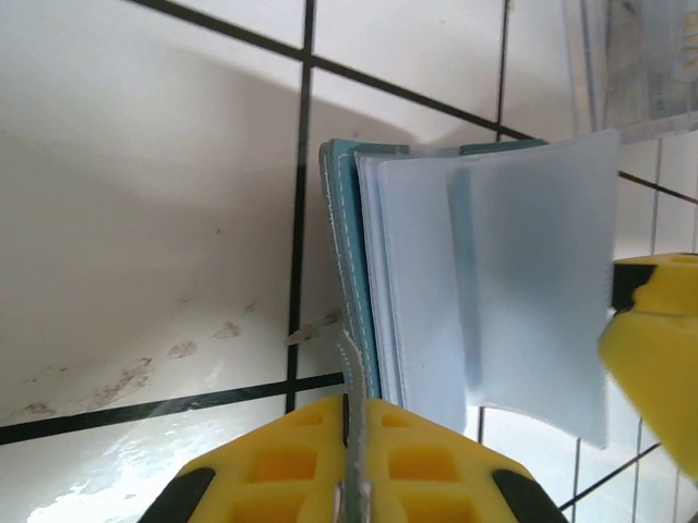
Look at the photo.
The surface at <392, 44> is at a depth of 5.9 inches.
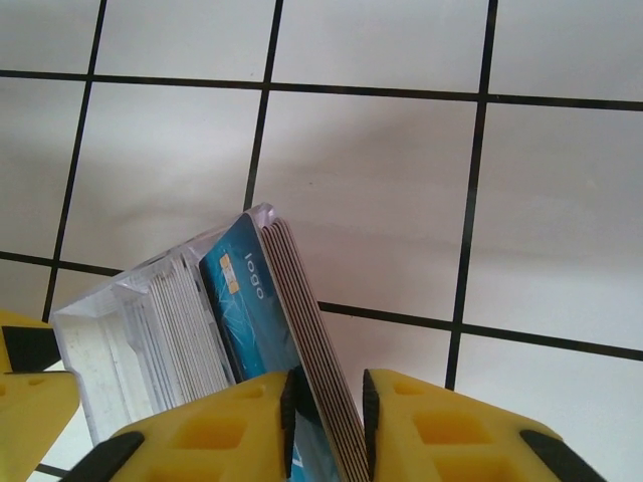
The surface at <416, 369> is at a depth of 6.6 inches.
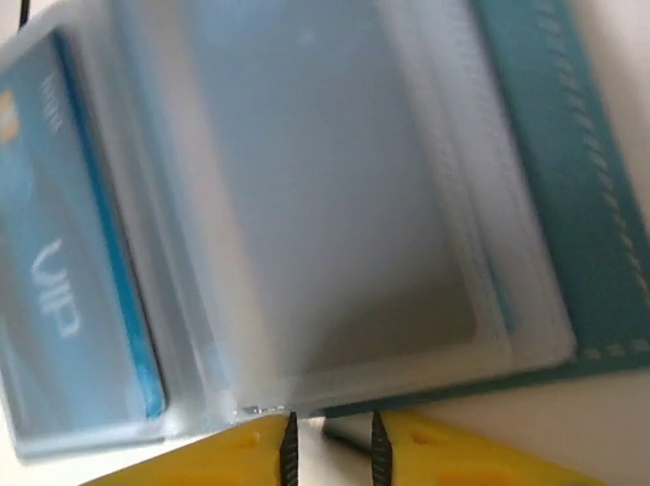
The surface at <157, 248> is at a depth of 4.0 inches.
